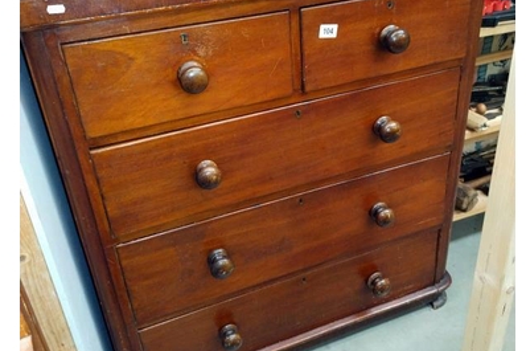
How much distance lies between the top drawer located at (180,73) and the wooden shelf unit located at (498,119), point to point? -> 1.30 m
Can you estimate how far the surface at (336,135) is from the surface at (120,249)? -> 0.57 m
hey which is further back, the wooden shelf unit located at (498,119) or the top drawer located at (180,73) -> The wooden shelf unit
Give me the depth of the surface at (120,249). -> 1.51 m
Distance from the surface at (270,333) to the surface at (410,121)? -> 0.70 m
Which is farther from the spot the photo was taken from, the surface at (336,135) or the surface at (270,333)? -> The surface at (270,333)
Depth of the surface at (410,121) from the viewer? -> 1.67 m
